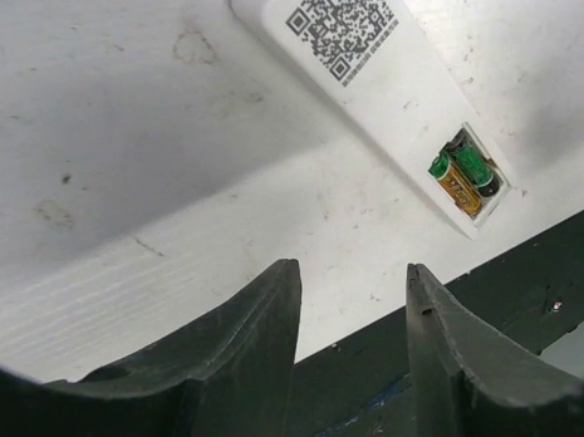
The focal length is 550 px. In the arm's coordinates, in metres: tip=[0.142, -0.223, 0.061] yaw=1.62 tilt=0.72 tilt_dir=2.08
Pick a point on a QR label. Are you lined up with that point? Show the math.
QR label: at (342, 20)
Where the gripper would land, going straight down: (261, 189)
Error right in the picture ≈ 0.020 m
Error up in the picture ≈ 0.058 m
Picture right, in the arm's axes = (cos(yaw), sin(yaw)) = (cos(1.62), sin(1.62)) = (-0.049, 0.999)
Picture up, in the arm's axes = (-sin(yaw), cos(yaw)) = (-0.999, -0.049)
Move = error right × picture right + error up × picture up = 0.020 × (-0.049, 0.999) + 0.058 × (-0.999, -0.049) = (-0.059, 0.017) m
Goal = tip + move = (0.142, -0.223) + (-0.059, 0.017) = (0.083, -0.206) m
Length of the move = √((-0.059)² + 0.017²) = 0.061 m
Lined up (within 0.02 m)? 0.061 ≥ 0.02, so no
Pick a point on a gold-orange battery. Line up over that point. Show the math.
Gold-orange battery: at (446, 173)
Where the gripper would land, going straight down: (261, 189)
Error right in the picture ≈ 0.067 m
Error up in the picture ≈ -0.007 m, ignoring height (the point only appears above the landing spot because of the viewpoint)
Picture right, in the arm's axes = (cos(yaw), sin(yaw)) = (cos(1.62), sin(1.62)) = (-0.049, 0.999)
Picture up, in the arm's axes = (-sin(yaw), cos(yaw)) = (-0.999, -0.049)
Move = error right × picture right + error up × picture up = 0.067 × (-0.049, 0.999) + (-0.007) × (-0.999, -0.049) = (0.004, 0.067) m
Goal = tip + move = (0.142, -0.223) + (0.004, 0.067) = (0.146, -0.156) m
Length of the move = √(0.004² + 0.067²) = 0.067 m
Lined up already (within 0.02 m)? 0.067 ≥ 0.02, so no
